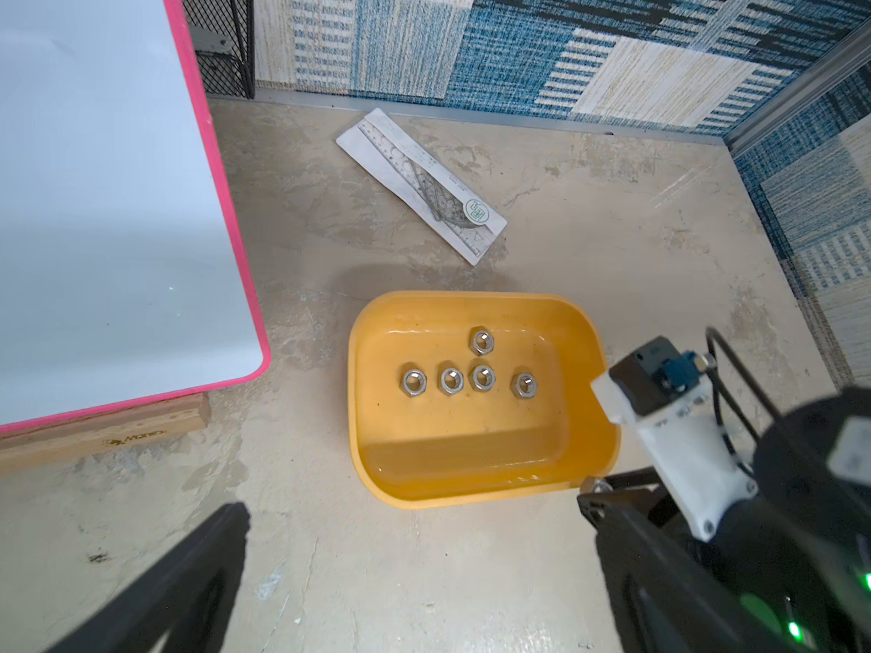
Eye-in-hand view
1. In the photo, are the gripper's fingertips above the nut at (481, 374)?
no
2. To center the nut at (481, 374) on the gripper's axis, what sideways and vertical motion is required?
50mm right and 136mm down
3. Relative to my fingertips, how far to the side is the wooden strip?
195mm left
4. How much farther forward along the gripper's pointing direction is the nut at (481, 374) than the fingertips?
approximately 253mm
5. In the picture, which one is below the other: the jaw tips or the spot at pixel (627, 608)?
the spot at pixel (627, 608)
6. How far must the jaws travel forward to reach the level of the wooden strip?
approximately 128mm
